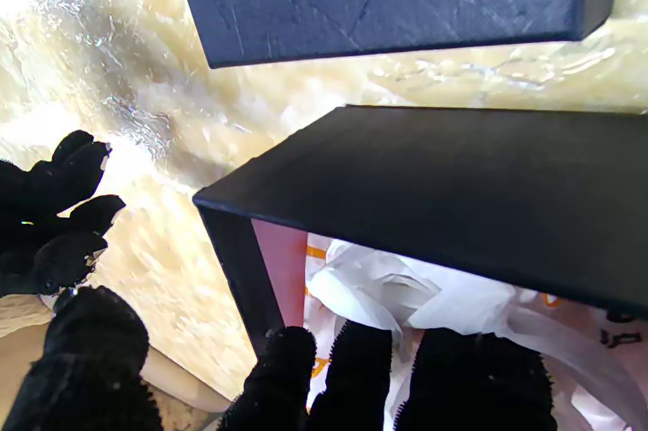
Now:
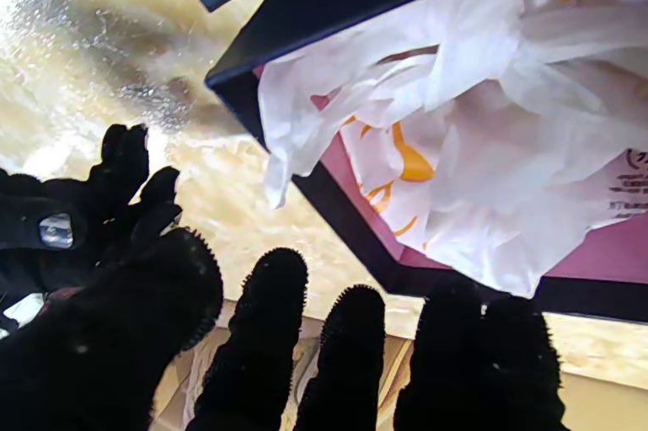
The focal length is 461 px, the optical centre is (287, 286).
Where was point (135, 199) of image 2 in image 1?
[65, 213]
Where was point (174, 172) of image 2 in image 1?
[118, 203]
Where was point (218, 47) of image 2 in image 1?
[212, 101]
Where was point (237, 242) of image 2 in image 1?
[167, 288]
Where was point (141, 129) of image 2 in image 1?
[105, 148]
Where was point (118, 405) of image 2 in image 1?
on the gripper
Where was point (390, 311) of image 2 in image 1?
hidden
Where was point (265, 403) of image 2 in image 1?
moved
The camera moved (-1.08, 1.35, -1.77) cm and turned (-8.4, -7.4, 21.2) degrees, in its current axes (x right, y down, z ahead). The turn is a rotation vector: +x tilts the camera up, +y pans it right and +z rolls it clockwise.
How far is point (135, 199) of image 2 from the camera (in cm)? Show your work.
Same point in image 1: (65, 213)
Lens distortion: small
Without the rotation = (65, 213) rotated by (8.4, 7.4, -21.2) degrees = (107, 222)
Shift in x = 107 - 135 = -28 px
Pixels from centre = 107 - 287 = -180 px
Depth = (focal length * move right - pixels from centre * move ahead) / shift = (461 * (-1.08) - (-180) * (-1.77)) / (-28) = (-497.88 - 318.6) / (-28) = -816.48 / (-28) = 29.2 cm
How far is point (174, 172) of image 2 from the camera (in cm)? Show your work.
Same point in image 1: (118, 203)
Lens distortion: small
Without the rotation = (118, 203) rotated by (8.4, 7.4, -21.2) degrees = (148, 194)
Shift in x = 148 - 174 = -26 px
Pixels from centre = 148 - 287 = -139 px
Depth = (focal length * move right - pixels from centre * move ahead) / shift = (461 * (-1.08) - (-139) * (-1.77)) / (-26) = (-497.88 - 246.03) / (-26) = -743.91 / (-26) = 28.6 cm
